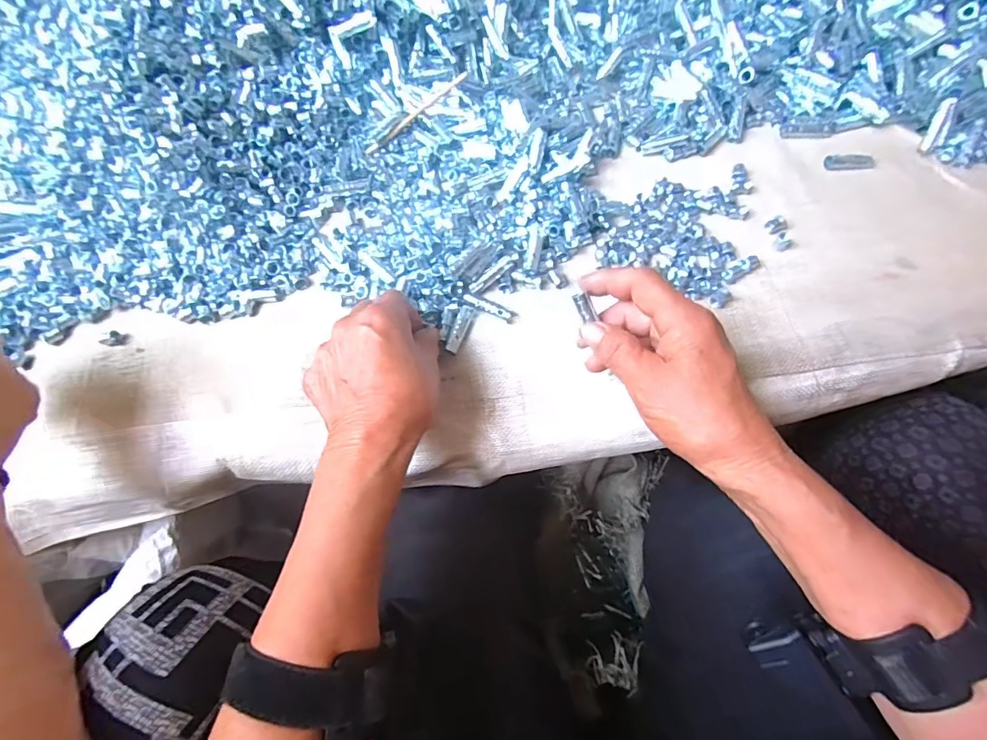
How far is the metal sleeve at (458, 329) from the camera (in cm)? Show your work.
Endpoints: (470, 306), (450, 353)
Physical size ≈ 3.9 cm
Size in the image = √((470 − 450)² + (353 − 306)²) = 51 px
Focal length ≈ 470 px
Depth = focal length × physical size / size in the image = 470 × 3.9 / 51 = 35.9 cm
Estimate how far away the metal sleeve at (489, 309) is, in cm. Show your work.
Endpoints: (463, 294), (514, 318)
Physical size ≈ 4.4 cm
Size in the image = √((514 − 463)² + (318 − 294)²) = 56 px
Depth = focal length × physical size / size in the image = 470 × 4.4 / 56 = 36.9 cm
